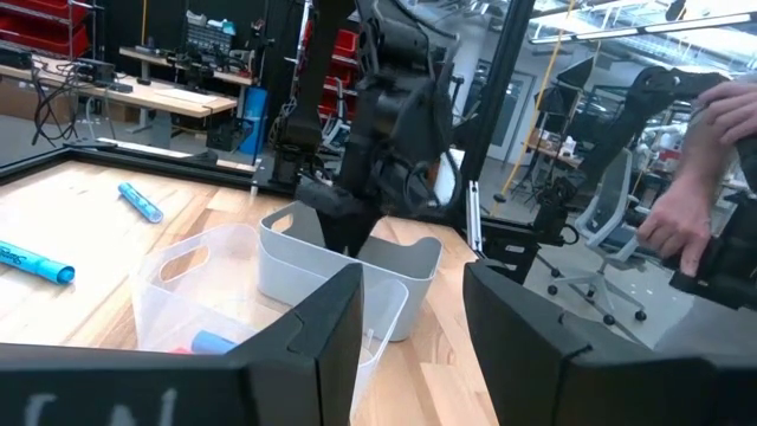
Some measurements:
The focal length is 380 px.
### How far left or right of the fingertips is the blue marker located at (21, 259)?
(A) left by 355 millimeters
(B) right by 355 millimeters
(A) left by 355 millimeters

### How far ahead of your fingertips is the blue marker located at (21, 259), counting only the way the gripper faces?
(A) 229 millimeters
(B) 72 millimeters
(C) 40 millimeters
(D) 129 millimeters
(A) 229 millimeters

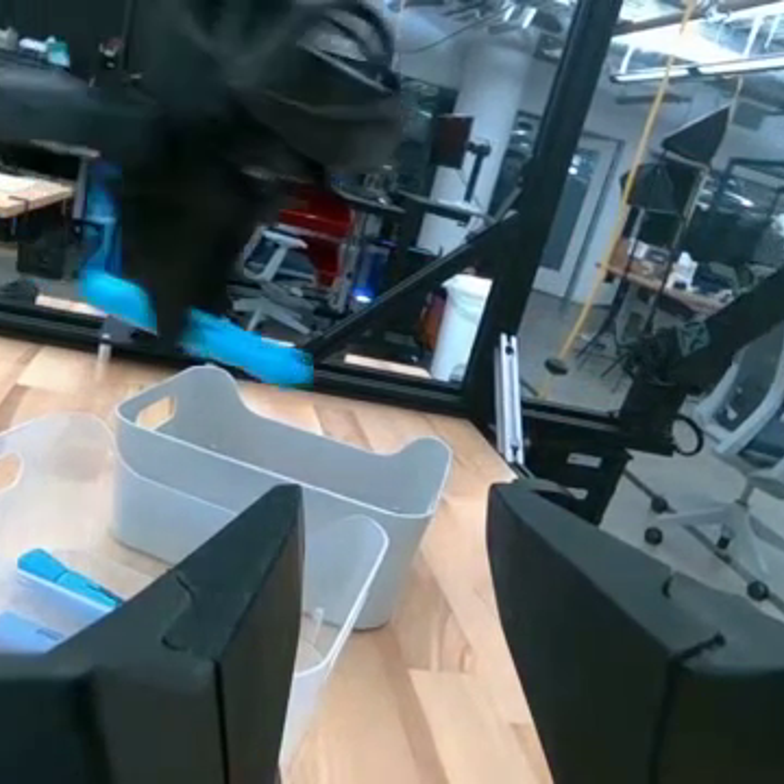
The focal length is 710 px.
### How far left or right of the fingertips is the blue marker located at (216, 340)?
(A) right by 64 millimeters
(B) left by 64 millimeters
(B) left by 64 millimeters

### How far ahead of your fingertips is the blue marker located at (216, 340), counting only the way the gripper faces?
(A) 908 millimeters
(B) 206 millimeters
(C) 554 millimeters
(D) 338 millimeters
(B) 206 millimeters

